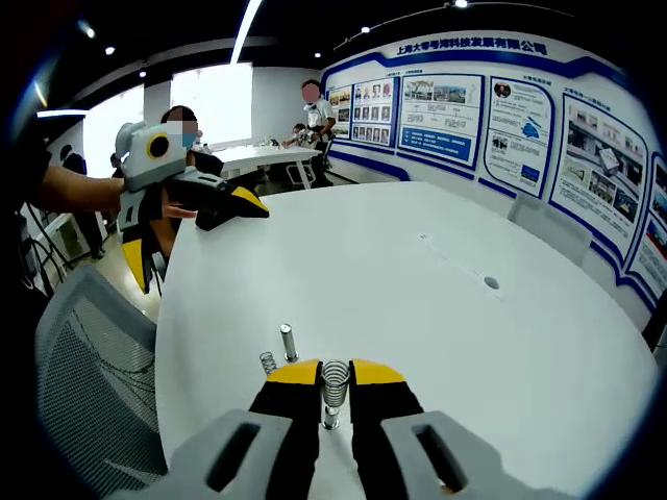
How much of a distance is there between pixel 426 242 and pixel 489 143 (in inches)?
75.14

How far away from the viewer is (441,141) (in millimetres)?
2004

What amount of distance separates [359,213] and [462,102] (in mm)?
2115

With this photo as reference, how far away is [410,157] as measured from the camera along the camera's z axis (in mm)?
2502

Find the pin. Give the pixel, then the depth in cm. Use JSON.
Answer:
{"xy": [330, 420], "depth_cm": 15.4}

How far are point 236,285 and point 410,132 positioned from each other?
2.80 meters

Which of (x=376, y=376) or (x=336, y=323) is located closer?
(x=376, y=376)

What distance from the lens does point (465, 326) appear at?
287 millimetres

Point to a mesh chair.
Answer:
[84,355]

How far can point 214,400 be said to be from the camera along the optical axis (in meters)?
0.18

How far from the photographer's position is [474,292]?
13.97 inches

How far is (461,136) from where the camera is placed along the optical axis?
1.76m

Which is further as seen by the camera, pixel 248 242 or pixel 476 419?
pixel 248 242

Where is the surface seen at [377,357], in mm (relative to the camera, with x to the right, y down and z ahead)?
(50, 123, 248)

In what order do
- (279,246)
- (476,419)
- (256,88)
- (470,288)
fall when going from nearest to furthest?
(476,419) < (470,288) < (279,246) < (256,88)

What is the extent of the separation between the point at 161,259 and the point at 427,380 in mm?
989

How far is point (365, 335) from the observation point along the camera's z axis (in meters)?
0.28

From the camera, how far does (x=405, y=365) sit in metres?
0.24

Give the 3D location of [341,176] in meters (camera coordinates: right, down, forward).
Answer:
(0.079, -1.586, 4.088)
